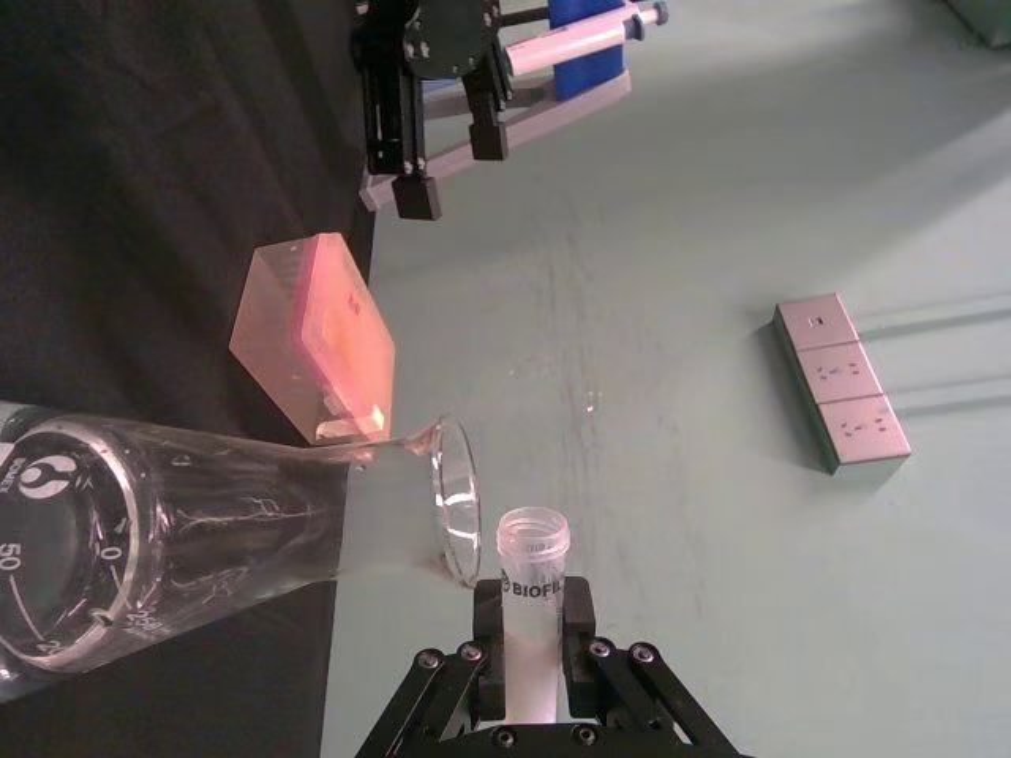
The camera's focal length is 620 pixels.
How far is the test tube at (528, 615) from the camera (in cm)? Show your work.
True size ≈ 1.4 cm
Edge pixels: (503, 615), (561, 615)
Size in the image = 561 - 503 = 58 px
Depth = focal length × true size / size in the image = 620 × 1.4 / 58 = 15.0 cm
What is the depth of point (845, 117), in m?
1.106
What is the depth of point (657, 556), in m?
0.755
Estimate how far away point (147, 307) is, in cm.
27.8
